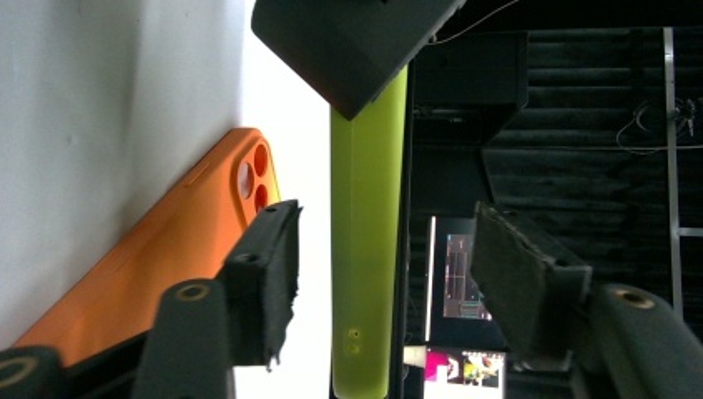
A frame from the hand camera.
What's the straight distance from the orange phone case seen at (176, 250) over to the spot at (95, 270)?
1.0 in
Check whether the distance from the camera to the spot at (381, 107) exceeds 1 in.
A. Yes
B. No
A
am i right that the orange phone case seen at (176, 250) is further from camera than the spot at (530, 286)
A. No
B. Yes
B
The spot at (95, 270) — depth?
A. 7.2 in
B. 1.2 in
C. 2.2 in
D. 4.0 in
D
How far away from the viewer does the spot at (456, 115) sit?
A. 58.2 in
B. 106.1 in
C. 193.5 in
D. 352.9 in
A
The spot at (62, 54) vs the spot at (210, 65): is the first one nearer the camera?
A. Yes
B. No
A
